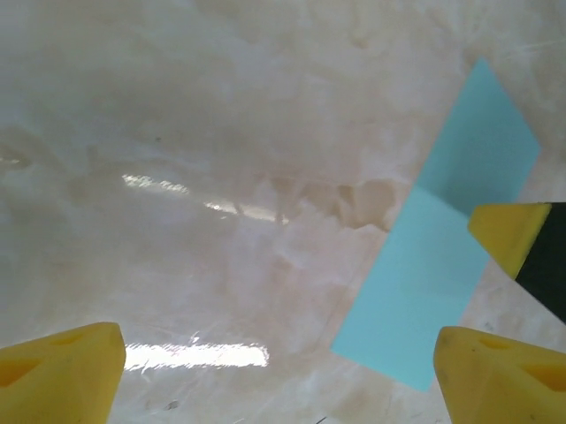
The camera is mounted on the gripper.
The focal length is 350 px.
Estimate the camera's range to point <108, 223>.
(1) 120 millimetres
(2) 173 millimetres
1

Between point <450, 168> and point <386, 65>, which is further from where the shot was taken?
(1) point <386, 65>
(2) point <450, 168>
2

does the camera sit more than 76 millimetres from point <17, 46>
(1) No
(2) Yes
2

Is it point <357, 51> or point <455, 109> that's closer to the camera?
(1) point <455, 109>
(2) point <357, 51>
2

Quick check: how far is point <455, 109> from point <450, 168>?
(1) 21 millimetres
(2) 53 millimetres
(3) 34 millimetres
3

